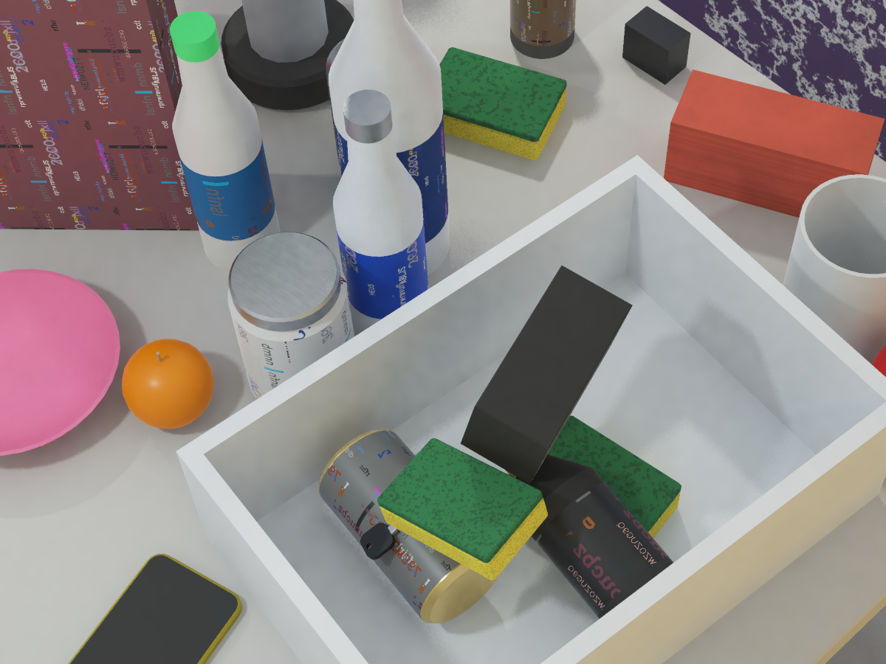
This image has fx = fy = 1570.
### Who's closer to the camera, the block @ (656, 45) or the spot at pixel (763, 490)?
The spot at pixel (763, 490) is the nearer one.

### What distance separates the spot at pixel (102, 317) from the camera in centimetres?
114.8 cm or so.

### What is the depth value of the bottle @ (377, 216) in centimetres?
Somewhere near 103.4 cm.

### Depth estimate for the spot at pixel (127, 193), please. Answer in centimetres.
119.0 cm or so.

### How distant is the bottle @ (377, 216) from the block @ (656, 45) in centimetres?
Somewhere around 35.3 cm.

